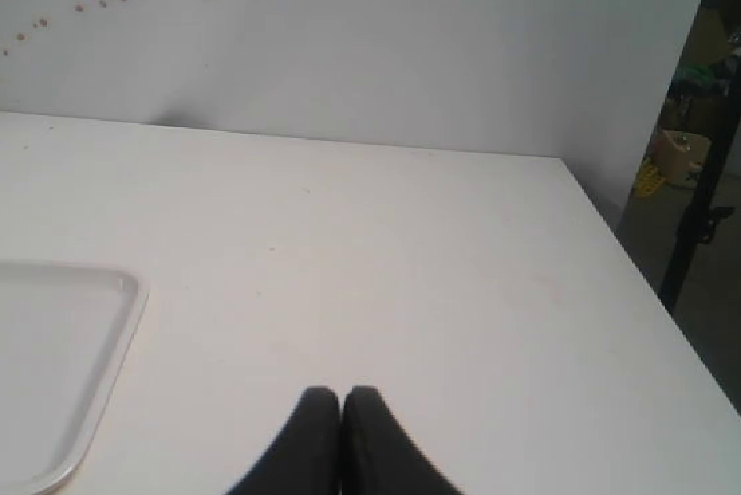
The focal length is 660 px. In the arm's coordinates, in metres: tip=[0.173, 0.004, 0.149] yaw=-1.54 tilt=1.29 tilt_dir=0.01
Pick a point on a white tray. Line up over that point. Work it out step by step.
White tray: pixel (105, 380)
Where the gripper would land: below the picture
Offset right in the picture: about -0.111 m
Offset up in the picture: about 0.194 m
Picture right, in the arm's axes = (cos(yaw), sin(yaw)) = (cos(-1.54), sin(-1.54)) = (0.031, -1.000)
Picture up, in the arm's axes = (-sin(yaw), cos(yaw)) = (1.000, 0.031)
Move = offset right * picture right + offset up * picture up = -0.111 * (0.031, -1.000) + 0.194 * (1.000, 0.031) = (0.191, 0.117) m
Target = tip + move = (0.173, 0.004) + (0.191, 0.117) = (0.364, 0.121) m
Length of the move = sqrt(0.191^2 + 0.117^2) = 0.224 m
Lined up before moving (within 0.02 m)? 0.224 >= 0.02, so no
